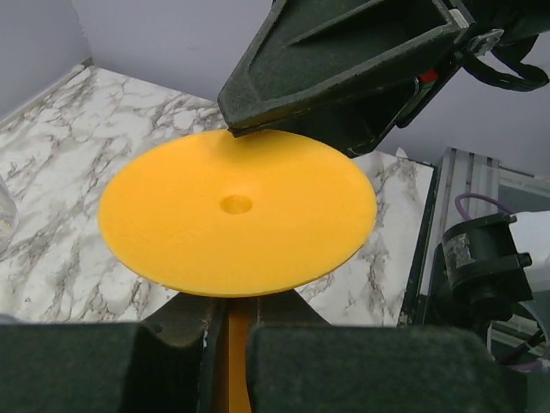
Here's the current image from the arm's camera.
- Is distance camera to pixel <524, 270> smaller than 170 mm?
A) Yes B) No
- B)
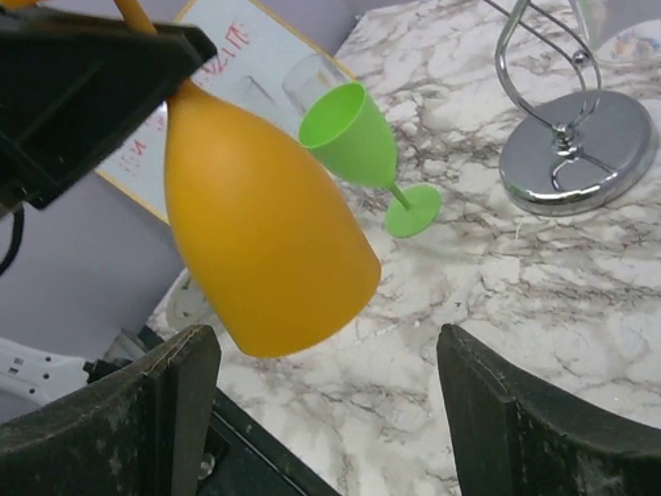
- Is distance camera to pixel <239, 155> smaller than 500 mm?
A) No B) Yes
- B)
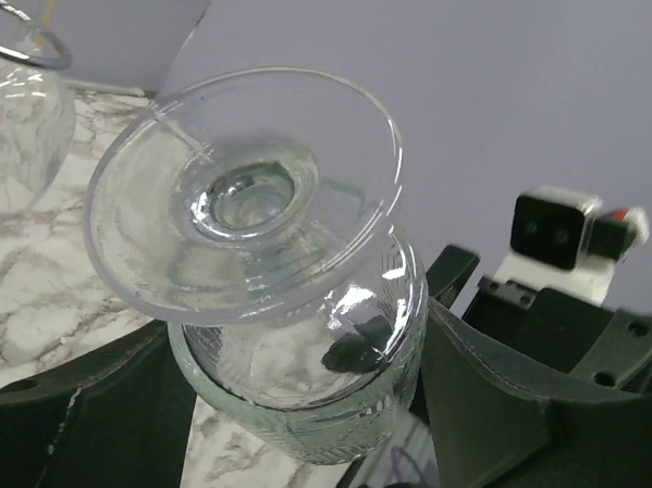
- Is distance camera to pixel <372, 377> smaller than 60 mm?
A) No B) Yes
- A)
